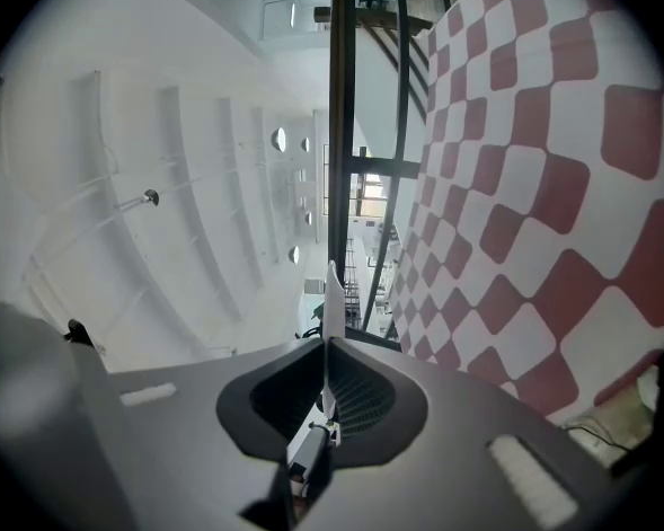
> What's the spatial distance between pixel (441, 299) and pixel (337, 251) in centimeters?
47.5
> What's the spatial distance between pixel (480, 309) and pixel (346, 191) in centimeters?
55.9
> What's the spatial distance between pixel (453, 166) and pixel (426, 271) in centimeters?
28.9
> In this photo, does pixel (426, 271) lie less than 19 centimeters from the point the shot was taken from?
No.
